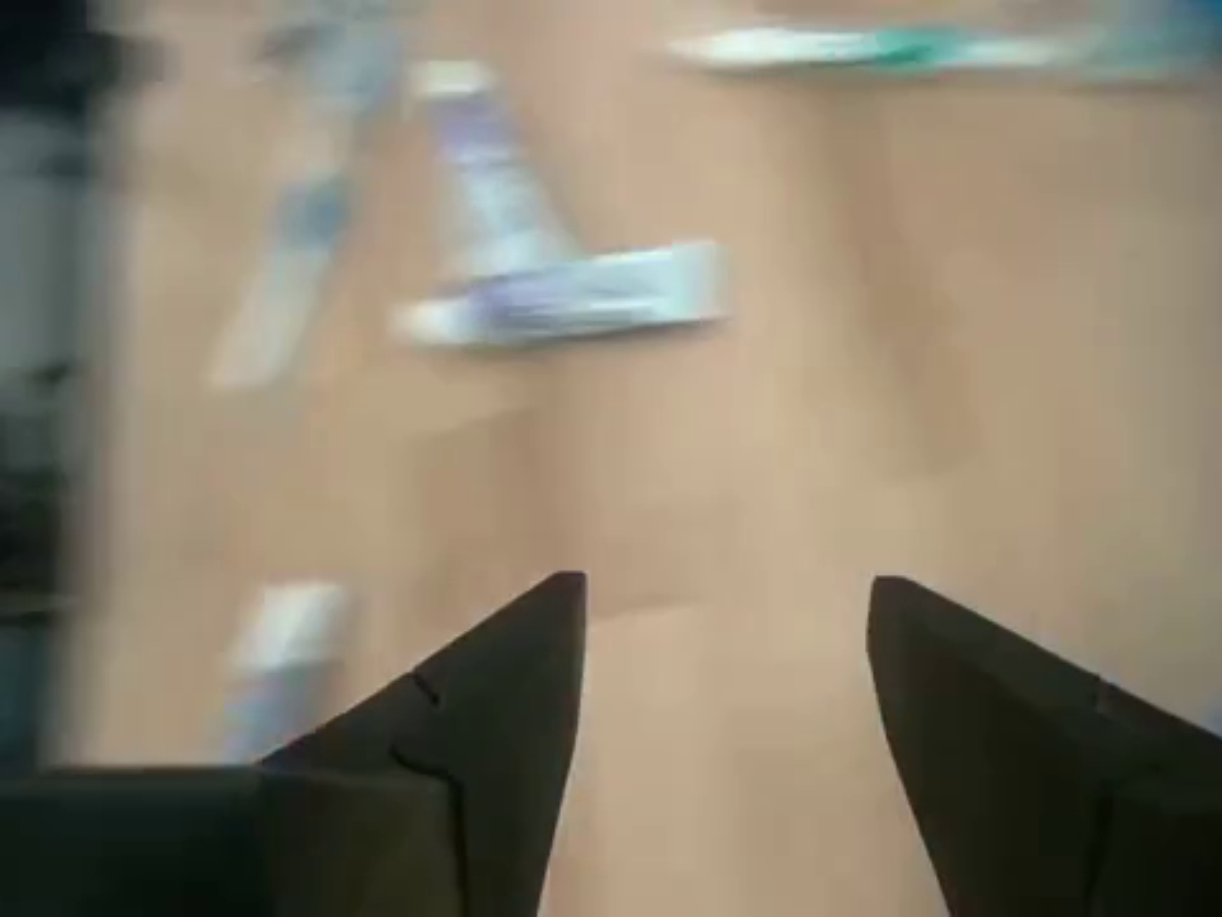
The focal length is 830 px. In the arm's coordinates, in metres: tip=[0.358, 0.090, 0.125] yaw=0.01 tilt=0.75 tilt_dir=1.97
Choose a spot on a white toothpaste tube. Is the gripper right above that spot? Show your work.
White toothpaste tube: at (647, 289)
Spot straight below the gripper: (861, 673)
Error right in the picture: about -0.059 m
Error up in the picture: about 0.124 m
Picture right, in the arm's axes = (cos(yaw), sin(yaw)) = (cos(0.01), sin(0.01)) = (1.000, 0.010)
Picture up, in the arm's axes = (-sin(yaw), cos(yaw)) = (-0.010, 1.000)
Move = error right * picture right + error up * picture up = -0.059 * (1.000, 0.010) + 0.124 * (-0.010, 1.000) = (-0.060, 0.123) m
Target = tip + move = (0.358, 0.090) + (-0.060, 0.123) = (0.298, 0.213) m
Distance to move = sqrt((-0.060)^2 + 0.123^2) = 0.137 m
Lined up (within 0.02 m)? 0.137 >= 0.02, so no
